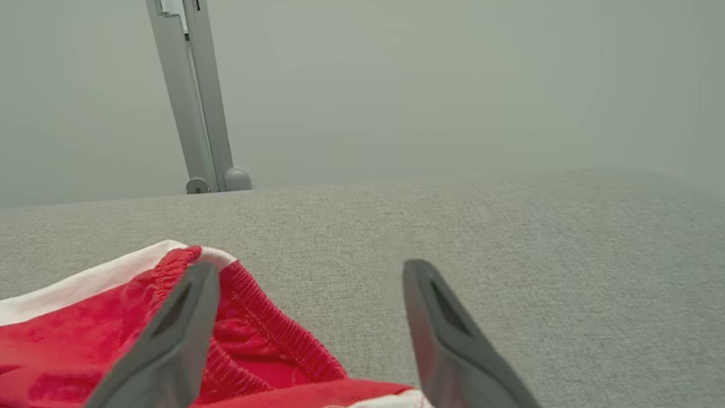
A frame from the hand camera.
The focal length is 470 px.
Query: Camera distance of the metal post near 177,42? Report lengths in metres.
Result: The metal post near 177,42 appears at a camera distance of 0.594 metres.
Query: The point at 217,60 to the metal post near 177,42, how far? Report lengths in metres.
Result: The segment joining the point at 217,60 and the metal post near 177,42 has a length of 0.056 metres.
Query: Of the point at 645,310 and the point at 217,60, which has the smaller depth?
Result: Between the point at 217,60 and the point at 645,310, the nearer to the camera turns out to be the point at 645,310.
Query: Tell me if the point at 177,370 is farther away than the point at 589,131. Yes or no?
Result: no
